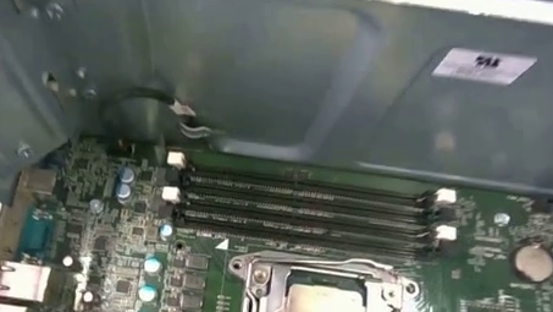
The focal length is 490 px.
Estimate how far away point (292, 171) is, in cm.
27.8
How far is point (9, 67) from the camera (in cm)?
16.6
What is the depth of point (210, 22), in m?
0.18
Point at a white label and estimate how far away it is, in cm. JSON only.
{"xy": [474, 65], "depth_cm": 17.6}
